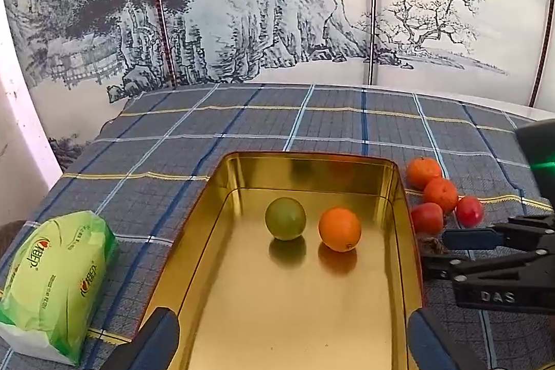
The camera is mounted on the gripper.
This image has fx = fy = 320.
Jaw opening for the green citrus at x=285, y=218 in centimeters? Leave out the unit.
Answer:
3.5
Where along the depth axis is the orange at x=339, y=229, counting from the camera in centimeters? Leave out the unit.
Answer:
25.7
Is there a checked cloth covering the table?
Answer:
Yes, a checked cloth covers it.
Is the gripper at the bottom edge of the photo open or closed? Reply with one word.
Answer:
Open
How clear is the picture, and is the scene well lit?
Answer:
The scene is brightly lit and mostly clear, though a little soft in detail.
